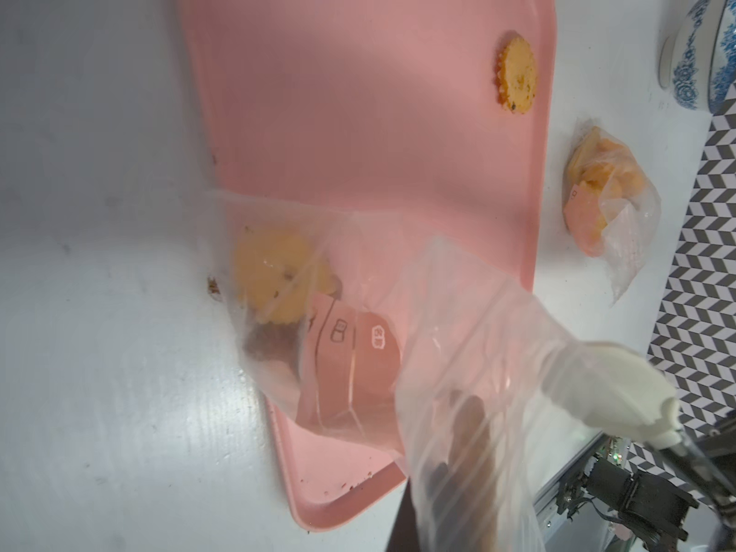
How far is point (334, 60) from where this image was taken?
15.2 centimetres

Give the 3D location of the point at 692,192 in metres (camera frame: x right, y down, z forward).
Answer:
(0.652, -0.161, 0.546)

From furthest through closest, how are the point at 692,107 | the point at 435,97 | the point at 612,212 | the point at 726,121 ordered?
the point at 726,121, the point at 692,107, the point at 612,212, the point at 435,97

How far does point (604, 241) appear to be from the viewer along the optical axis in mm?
246

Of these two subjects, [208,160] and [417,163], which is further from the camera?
[417,163]

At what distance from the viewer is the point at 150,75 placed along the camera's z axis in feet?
0.402

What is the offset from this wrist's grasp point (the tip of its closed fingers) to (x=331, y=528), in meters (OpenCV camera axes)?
(-0.036, 0.101, 0.109)

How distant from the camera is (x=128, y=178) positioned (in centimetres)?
12.5

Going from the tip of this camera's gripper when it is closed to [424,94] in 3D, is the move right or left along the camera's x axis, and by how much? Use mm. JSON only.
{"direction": "right", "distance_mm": 22}

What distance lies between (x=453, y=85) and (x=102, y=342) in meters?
0.214

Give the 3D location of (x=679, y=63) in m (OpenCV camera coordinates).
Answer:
(0.358, -0.231, 0.320)

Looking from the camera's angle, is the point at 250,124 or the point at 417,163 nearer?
the point at 250,124

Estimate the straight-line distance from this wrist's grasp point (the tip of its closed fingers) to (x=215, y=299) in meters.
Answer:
0.106

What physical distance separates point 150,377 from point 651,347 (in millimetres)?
890

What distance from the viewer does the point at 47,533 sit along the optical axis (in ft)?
0.437

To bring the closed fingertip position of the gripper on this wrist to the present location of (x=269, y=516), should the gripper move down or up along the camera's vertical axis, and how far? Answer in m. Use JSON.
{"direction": "down", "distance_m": 0.078}

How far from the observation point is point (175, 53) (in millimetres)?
125

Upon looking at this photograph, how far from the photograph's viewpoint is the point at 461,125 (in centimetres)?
20.2

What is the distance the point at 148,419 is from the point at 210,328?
0.042 m

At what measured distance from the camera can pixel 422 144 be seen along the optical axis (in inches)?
7.41

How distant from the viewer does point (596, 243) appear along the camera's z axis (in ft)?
0.840

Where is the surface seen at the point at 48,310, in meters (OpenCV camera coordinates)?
(-0.108, 0.012, 0.122)

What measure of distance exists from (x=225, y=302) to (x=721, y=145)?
0.848m

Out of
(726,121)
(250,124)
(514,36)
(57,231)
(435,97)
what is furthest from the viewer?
(726,121)

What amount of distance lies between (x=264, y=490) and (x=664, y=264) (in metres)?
0.755

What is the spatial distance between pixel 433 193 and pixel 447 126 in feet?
0.131

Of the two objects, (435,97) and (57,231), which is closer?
(57,231)
